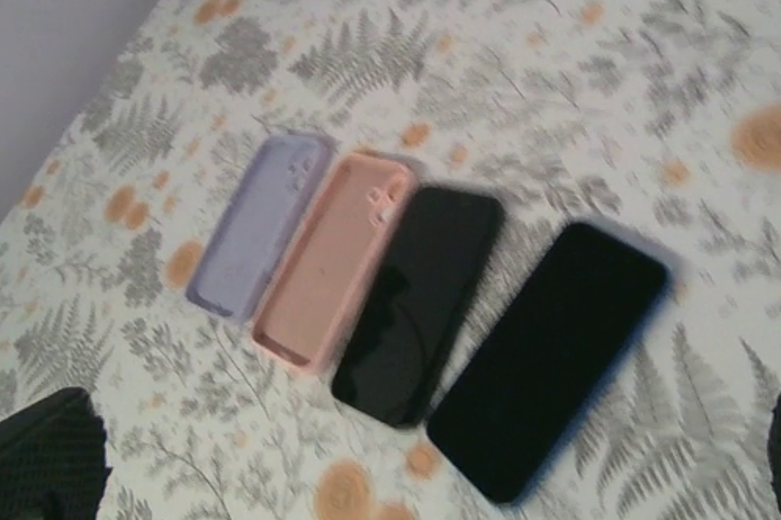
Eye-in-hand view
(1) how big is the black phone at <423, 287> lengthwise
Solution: About 145mm
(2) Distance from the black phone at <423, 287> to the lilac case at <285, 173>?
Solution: About 186mm
